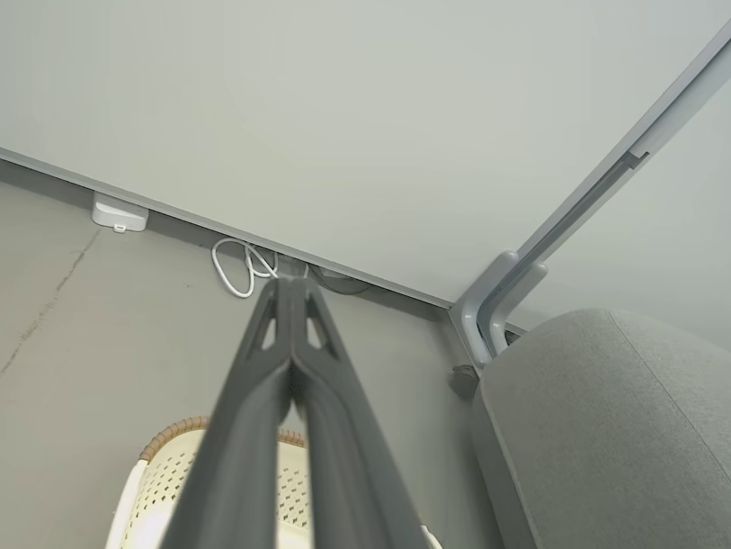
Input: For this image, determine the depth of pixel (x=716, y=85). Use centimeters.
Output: 72.8 cm
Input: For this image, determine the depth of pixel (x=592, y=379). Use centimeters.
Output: 58.9 cm
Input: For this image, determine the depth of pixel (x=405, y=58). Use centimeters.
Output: 63.5 cm
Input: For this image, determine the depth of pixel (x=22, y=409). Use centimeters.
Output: 45.6 cm
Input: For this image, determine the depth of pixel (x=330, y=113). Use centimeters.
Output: 67.0 cm
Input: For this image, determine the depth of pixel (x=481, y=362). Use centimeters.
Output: 89.7 cm
